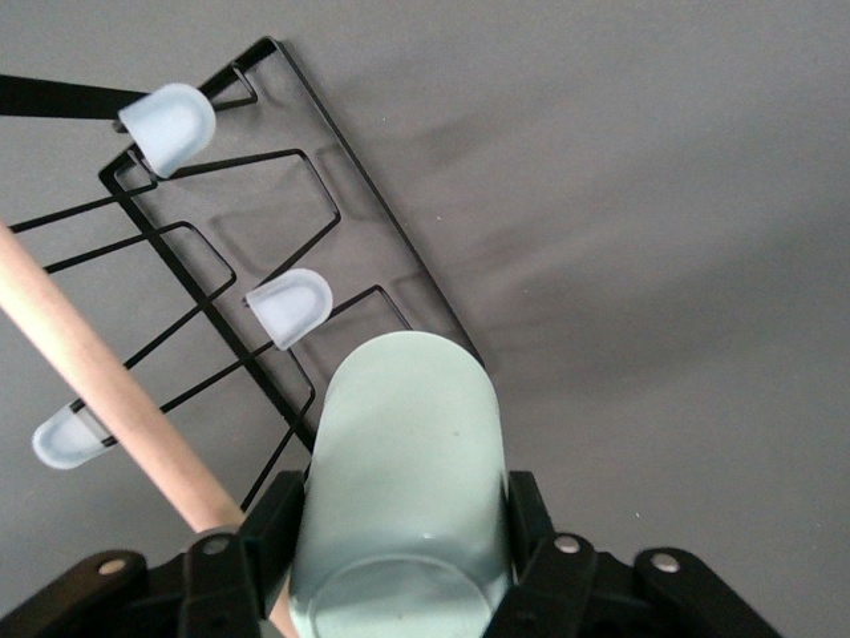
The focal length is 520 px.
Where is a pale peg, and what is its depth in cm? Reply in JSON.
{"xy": [291, 305], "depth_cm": 15.8}
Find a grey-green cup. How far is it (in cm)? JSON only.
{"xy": [401, 477], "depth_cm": 12.8}
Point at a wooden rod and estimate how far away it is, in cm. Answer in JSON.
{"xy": [114, 386], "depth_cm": 15.0}
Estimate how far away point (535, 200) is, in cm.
29.6
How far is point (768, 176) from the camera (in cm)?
28.5
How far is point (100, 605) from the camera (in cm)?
9.6
